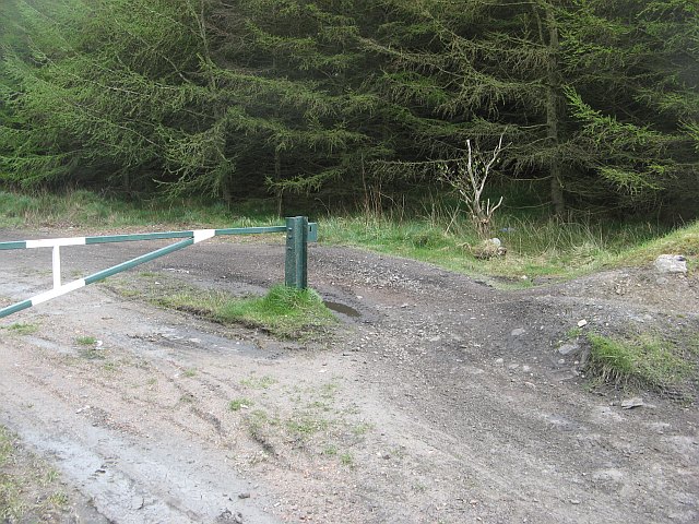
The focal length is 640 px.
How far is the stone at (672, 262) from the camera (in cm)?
651.2
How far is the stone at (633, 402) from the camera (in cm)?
422.7
